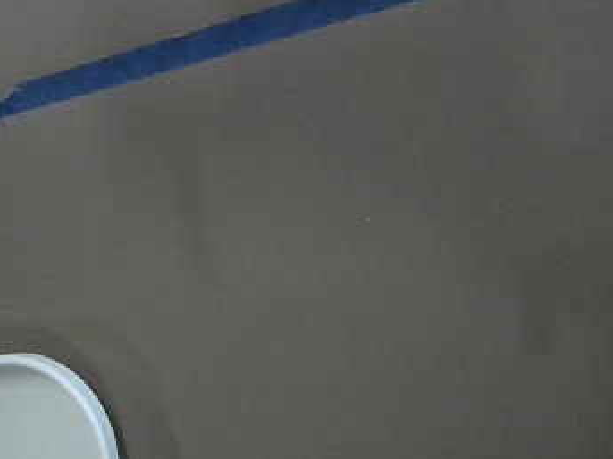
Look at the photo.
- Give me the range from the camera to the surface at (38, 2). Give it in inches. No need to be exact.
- 11 in
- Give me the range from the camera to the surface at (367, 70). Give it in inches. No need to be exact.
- 9 in
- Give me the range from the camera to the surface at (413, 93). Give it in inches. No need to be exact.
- 9 in
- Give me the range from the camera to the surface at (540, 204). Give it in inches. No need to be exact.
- 9 in
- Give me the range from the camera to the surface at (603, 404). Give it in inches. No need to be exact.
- 9 in
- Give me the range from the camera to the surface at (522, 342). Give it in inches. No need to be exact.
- 9 in
